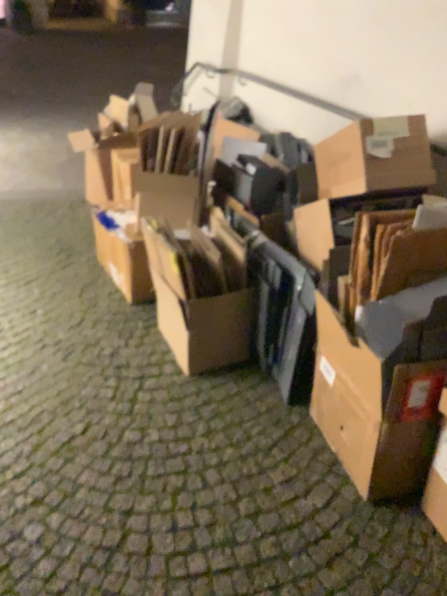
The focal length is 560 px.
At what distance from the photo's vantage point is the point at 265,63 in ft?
10.7

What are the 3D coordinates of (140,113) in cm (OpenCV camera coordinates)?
(-53, -119, 354)

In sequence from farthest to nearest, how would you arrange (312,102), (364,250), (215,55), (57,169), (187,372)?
1. (57,169)
2. (215,55)
3. (312,102)
4. (187,372)
5. (364,250)

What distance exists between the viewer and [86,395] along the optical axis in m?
2.07

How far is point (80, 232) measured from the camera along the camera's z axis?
3.43 metres

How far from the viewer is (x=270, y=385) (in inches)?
85.8

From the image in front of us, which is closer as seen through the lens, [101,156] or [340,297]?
[340,297]

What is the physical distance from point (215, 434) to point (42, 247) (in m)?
1.81

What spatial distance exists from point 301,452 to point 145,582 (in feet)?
2.17

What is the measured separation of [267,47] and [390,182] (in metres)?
1.70

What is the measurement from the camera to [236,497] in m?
1.69

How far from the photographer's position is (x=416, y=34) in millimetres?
2076

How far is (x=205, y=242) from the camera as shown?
2.09 meters

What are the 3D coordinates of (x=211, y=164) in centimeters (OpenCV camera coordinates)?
(-6, -65, 269)

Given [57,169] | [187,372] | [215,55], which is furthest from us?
[57,169]

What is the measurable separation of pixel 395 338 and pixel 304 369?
823 millimetres

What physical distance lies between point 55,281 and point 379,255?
1.83 metres

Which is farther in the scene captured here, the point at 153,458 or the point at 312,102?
the point at 312,102

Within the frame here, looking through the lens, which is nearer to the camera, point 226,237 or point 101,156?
point 226,237

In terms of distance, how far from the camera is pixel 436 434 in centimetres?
159

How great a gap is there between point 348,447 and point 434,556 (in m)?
0.36

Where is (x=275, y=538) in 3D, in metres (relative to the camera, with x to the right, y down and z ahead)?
(0.14, 0.66, 1.57)

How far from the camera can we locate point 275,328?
2.08 metres
